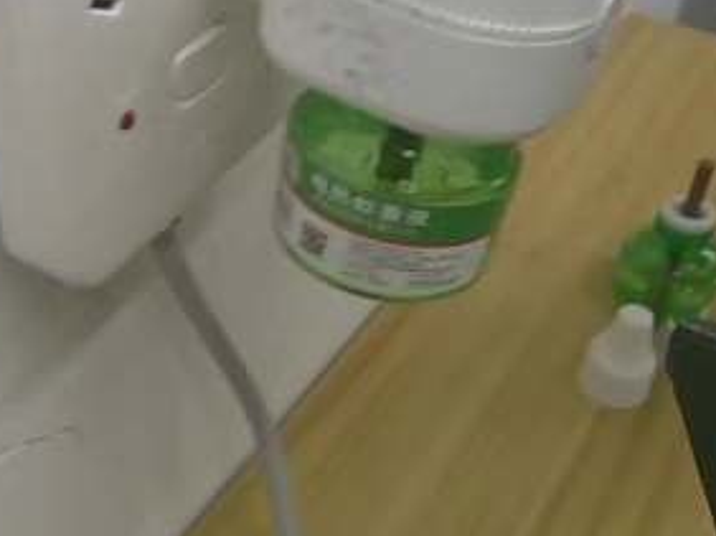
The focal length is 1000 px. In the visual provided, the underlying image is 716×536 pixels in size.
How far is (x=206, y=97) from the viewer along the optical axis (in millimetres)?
199

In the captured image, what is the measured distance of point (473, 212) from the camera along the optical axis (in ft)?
0.607

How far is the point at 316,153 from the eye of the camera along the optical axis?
0.180m

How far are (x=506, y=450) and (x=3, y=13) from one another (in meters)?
0.280

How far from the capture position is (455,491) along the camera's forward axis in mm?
368

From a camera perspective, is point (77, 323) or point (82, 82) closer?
point (82, 82)

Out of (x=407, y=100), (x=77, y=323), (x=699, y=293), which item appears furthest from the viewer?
(x=699, y=293)

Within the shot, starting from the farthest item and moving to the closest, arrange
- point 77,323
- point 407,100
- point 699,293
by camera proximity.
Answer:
point 699,293
point 77,323
point 407,100

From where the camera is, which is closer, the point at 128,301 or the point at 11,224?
the point at 11,224

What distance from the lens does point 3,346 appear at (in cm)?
21.5

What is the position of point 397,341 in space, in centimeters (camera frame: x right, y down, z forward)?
(1.5, 3.1, 42.1)

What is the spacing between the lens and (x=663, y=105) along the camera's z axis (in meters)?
0.582

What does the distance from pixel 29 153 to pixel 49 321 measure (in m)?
0.068

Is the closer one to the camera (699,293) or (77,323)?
(77,323)

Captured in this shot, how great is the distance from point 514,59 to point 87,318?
13.2 centimetres

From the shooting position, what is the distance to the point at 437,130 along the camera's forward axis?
0.161 meters

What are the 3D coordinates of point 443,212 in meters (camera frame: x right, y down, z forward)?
(0.015, -0.010, 0.182)

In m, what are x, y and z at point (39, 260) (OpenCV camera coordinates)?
(-0.063, -0.002, 0.190)

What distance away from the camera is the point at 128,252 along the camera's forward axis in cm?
19.8

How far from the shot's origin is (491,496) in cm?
36.8

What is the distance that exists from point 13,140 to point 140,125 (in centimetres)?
2.4

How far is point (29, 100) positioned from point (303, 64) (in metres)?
0.046
